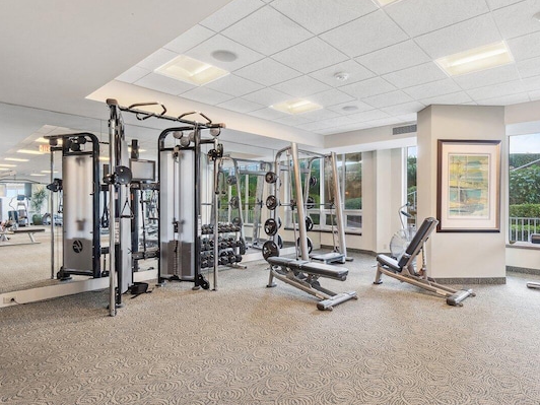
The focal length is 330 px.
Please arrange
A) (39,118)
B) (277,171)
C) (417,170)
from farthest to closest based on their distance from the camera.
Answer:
(277,171), (417,170), (39,118)

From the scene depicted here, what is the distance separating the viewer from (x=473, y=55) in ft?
11.9

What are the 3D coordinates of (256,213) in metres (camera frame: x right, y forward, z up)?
(-0.28, 7.17, -0.24)

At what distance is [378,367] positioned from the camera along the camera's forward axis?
99.9 inches

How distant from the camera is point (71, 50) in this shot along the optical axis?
2884mm

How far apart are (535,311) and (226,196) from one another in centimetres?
517

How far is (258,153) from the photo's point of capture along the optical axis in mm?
7119

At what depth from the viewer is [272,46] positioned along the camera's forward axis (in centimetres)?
333

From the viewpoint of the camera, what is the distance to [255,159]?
7.04 meters

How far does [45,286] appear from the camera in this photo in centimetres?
458

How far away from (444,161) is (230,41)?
12.3 feet

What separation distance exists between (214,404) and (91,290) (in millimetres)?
3503

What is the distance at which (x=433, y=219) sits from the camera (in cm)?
447

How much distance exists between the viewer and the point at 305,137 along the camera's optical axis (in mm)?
7252

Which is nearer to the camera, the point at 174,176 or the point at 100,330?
the point at 100,330

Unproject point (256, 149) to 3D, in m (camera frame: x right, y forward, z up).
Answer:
(-0.27, 7.08, 1.12)

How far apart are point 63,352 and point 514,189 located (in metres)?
7.23

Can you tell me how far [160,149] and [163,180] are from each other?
47cm

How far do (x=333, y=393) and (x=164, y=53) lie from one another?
11.5ft

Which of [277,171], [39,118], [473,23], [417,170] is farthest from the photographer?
[277,171]

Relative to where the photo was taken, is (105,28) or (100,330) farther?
(100,330)

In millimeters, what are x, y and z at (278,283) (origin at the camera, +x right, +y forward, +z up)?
(147, 5197, -1263)

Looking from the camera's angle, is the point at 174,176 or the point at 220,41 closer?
the point at 220,41
